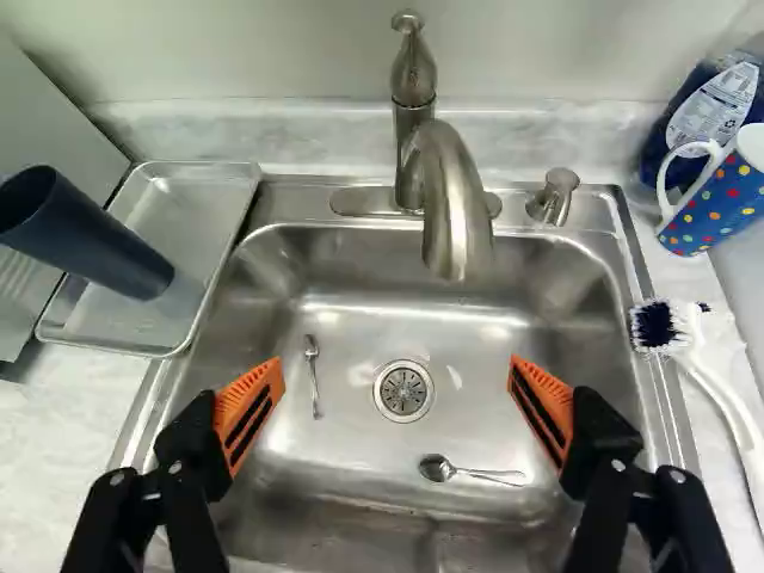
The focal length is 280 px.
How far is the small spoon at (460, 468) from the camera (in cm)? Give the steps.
Physical size ≈ 16.7 cm
Edges: (419, 466), (523, 473)
Size in the image = √((523 - 419)² + (473 - 466)²) = 104 px
Distance = focal length × physical size / size in the image = 280 × 16.7 / 104 = 45.0 cm
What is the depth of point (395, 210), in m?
0.423
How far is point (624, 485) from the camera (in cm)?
9.6
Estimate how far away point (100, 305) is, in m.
0.403
